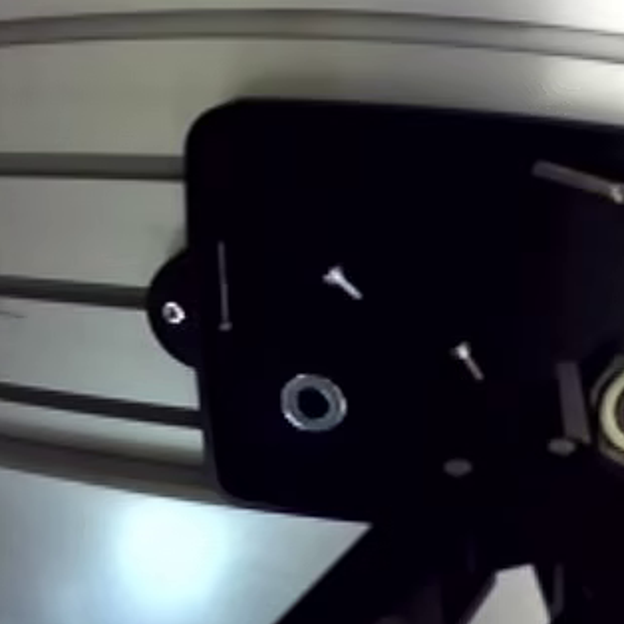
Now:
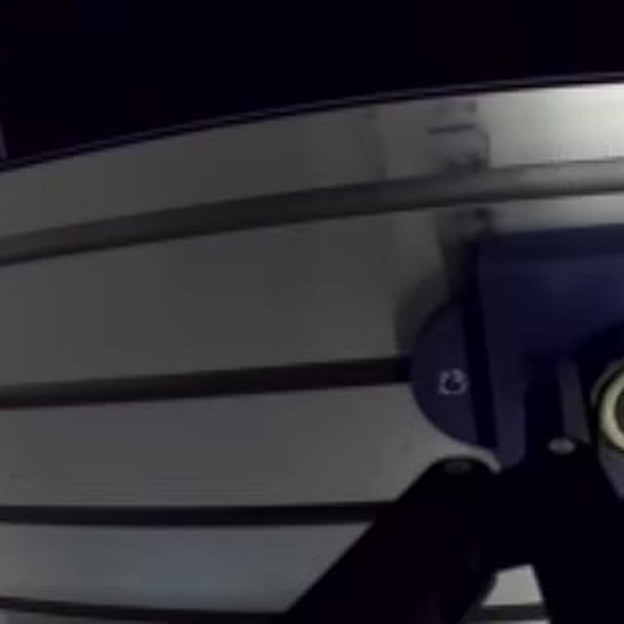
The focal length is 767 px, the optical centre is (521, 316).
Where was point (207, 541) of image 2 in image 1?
out of view
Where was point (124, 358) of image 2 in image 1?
out of view
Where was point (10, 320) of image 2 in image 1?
out of view
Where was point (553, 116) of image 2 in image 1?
out of view
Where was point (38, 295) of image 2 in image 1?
out of view
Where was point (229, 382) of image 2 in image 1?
out of view
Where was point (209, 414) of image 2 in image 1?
out of view
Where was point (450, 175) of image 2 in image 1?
out of view
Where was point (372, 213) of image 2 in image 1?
out of view
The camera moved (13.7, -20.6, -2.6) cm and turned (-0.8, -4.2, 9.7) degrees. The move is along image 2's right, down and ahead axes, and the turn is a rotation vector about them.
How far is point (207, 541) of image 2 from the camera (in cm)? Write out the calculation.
In image 1: out of view, so can't triangulate
Depth ≈ 23.8 cm
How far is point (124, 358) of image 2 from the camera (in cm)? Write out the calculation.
In image 1: out of view, so can't triangulate
Depth ≈ 20.9 cm
